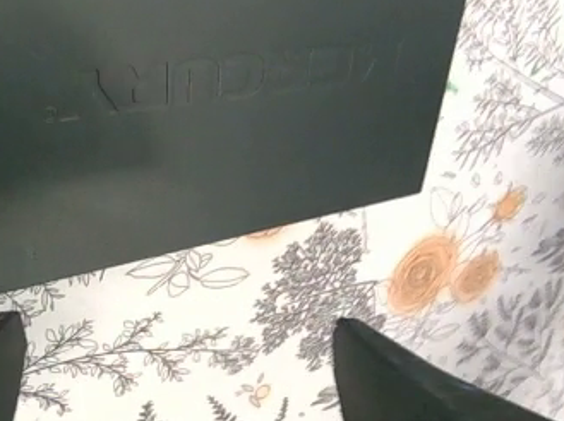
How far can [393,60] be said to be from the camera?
0.205m

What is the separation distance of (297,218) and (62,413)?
106 millimetres

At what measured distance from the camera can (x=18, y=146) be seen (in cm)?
14.8

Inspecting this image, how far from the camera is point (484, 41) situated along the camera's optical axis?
0.889 ft

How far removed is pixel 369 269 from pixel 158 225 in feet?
0.429

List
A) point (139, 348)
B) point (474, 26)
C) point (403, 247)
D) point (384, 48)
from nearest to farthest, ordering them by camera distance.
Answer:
point (384, 48), point (139, 348), point (474, 26), point (403, 247)

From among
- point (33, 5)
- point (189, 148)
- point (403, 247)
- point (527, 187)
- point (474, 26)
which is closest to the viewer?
point (33, 5)

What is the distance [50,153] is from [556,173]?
26.3 centimetres

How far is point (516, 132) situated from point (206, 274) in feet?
0.514

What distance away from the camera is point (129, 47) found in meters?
0.155

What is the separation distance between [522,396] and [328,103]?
30.9cm

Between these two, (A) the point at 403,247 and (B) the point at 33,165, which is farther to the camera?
(A) the point at 403,247

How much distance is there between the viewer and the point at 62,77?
148 millimetres

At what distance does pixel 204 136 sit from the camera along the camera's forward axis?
6.93 inches

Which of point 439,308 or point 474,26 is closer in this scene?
point 474,26

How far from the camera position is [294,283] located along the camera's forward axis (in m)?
0.264

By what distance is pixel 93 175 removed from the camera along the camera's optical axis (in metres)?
0.162

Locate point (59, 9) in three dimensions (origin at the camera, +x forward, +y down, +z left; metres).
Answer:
(0.142, -0.044, 0.048)

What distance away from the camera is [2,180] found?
14.9cm

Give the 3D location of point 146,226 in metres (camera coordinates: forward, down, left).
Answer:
(0.178, 0.004, 0.037)

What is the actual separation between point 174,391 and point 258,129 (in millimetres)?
117

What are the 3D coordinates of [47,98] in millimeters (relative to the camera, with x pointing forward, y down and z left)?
(148, -25, 53)

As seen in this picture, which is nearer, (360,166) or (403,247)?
(360,166)
